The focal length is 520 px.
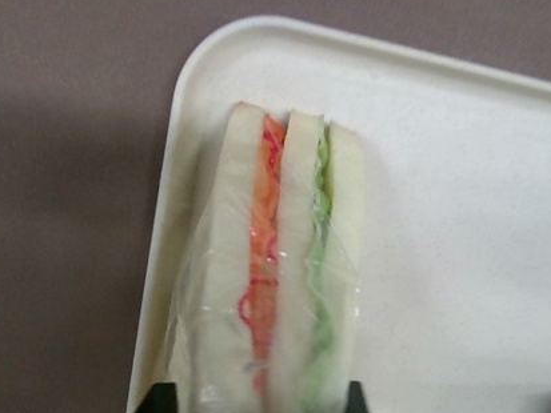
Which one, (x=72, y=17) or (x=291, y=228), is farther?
(x=72, y=17)

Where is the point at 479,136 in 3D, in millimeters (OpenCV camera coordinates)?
(80, -28, 197)

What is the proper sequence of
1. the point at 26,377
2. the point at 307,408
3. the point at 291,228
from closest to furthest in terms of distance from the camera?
the point at 307,408, the point at 291,228, the point at 26,377

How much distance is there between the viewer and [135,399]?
0.696 feet

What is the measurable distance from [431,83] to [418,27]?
0.071ft

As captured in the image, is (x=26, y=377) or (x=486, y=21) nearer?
(x=486, y=21)

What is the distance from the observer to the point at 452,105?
196 millimetres

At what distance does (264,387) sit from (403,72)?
12.6 centimetres

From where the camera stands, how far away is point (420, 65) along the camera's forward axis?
19.4 cm

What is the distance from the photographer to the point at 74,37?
198mm

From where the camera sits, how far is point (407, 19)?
195 millimetres

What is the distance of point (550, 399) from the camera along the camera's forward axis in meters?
0.209

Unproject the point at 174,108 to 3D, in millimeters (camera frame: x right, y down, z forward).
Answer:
(-36, -35, 195)

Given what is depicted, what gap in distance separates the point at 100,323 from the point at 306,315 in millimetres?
102

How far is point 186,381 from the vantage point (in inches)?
5.72

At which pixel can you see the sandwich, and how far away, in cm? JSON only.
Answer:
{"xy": [274, 308], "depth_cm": 14.8}

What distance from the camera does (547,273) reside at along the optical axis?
20.3cm

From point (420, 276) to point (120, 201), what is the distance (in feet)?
0.398
